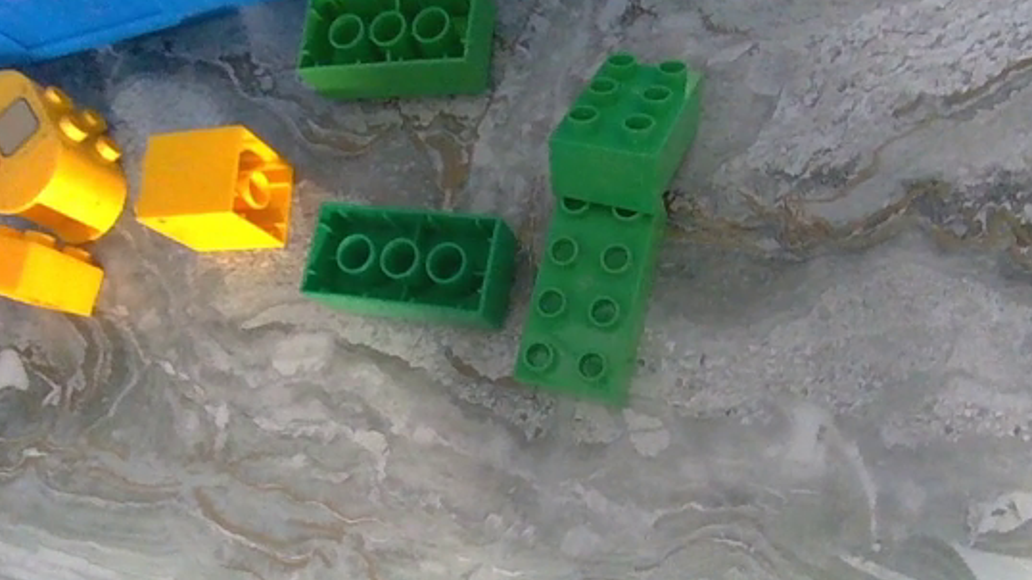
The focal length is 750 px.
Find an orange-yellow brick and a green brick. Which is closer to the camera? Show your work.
Orange-yellow brick: pixel (213, 189), depth ~ 24.8 cm
Green brick: pixel (597, 265), depth ~ 22.1 cm
Comparison: 22.1 < 24.8
Closer: green brick
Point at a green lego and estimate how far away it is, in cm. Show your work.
Location: (398, 39)
Edge pixels: (302, 42), (492, 34)
Size in the image = sqrt((492 - 302)**2 + (42 - 34)**2) = 190 px
Physical size ~ 6.8 cm
Distance = focal length * physical size / size in the image = 750 * 6.8 / 190 = 26.8 cm
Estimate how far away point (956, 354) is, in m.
0.210
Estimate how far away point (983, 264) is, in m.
0.212
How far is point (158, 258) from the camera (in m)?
0.288
